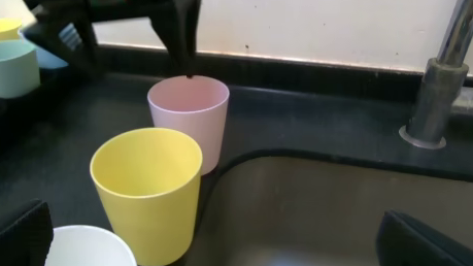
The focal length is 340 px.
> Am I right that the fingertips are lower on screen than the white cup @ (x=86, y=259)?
no
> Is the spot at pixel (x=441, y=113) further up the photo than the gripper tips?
yes
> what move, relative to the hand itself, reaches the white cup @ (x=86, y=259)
left: 7.0 cm, then down: 8.0 cm, then forward: 4.3 cm
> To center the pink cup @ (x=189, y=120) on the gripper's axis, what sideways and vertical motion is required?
left: 2.9 cm, then down: 7.5 cm
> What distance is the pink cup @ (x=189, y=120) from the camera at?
29.4 cm
